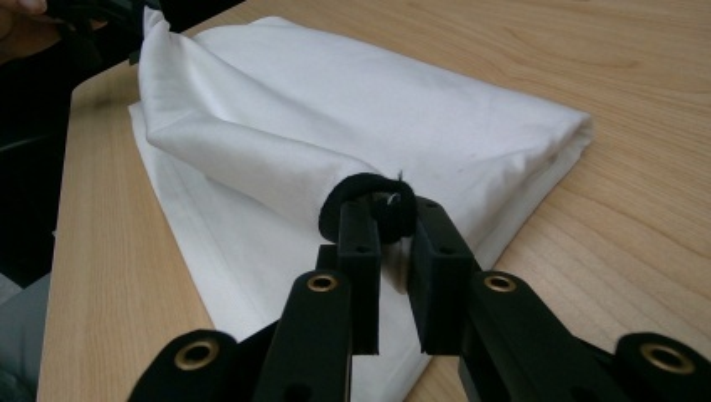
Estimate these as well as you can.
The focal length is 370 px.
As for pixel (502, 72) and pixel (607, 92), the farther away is pixel (502, 72).
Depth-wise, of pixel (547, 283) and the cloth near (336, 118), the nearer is pixel (547, 283).
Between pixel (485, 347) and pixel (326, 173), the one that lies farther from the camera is pixel (326, 173).
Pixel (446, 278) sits 7.3 cm from the camera.
